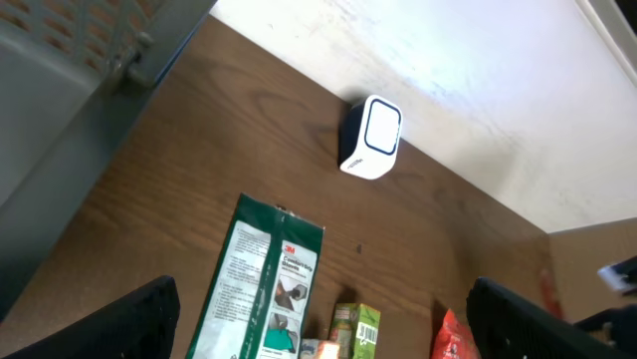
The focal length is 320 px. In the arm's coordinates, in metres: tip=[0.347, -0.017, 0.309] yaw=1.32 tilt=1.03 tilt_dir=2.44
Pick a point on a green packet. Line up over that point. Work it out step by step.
Green packet: pixel (257, 300)
Where the gripper would land: (135, 315)
Gap right in the image: about 0.128 m
Gap up in the image: about 0.020 m
Image right, in the arm's axes = (cos(yaw), sin(yaw)) = (cos(1.32), sin(1.32)) = (0.248, 0.969)
Image up, in the arm's axes = (-sin(yaw), cos(yaw)) = (-0.969, 0.248)
Move = gap right * image right + gap up * image up = 0.128 * (0.248, 0.969) + 0.020 * (-0.969, 0.248) = (0.012, 0.129) m
Target = tip + move = (0.347, -0.017) + (0.012, 0.129) = (0.359, 0.112) m
Length of the move = sqrt(0.012^2 + 0.129^2) = 0.130 m
Lined up already (within 0.02 m)? 0.130 >= 0.02, so no
